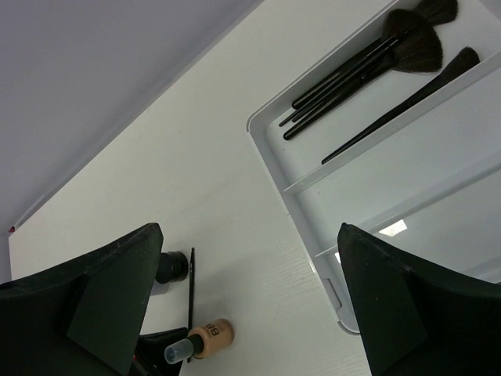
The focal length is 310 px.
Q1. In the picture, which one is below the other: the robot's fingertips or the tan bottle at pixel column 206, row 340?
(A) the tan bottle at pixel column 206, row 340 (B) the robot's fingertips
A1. (A) the tan bottle at pixel column 206, row 340

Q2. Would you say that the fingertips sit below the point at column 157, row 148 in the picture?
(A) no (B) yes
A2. (B) yes

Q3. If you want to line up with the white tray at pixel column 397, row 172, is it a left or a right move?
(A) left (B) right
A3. (B) right

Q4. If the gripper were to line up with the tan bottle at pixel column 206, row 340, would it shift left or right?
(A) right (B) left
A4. (B) left

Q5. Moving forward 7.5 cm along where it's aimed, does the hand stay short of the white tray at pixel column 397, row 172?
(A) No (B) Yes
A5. (B) Yes

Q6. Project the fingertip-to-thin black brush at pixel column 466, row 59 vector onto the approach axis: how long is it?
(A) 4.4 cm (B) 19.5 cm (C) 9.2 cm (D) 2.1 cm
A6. (B) 19.5 cm

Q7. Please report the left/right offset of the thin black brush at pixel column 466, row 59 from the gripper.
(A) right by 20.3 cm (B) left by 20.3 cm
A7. (A) right by 20.3 cm

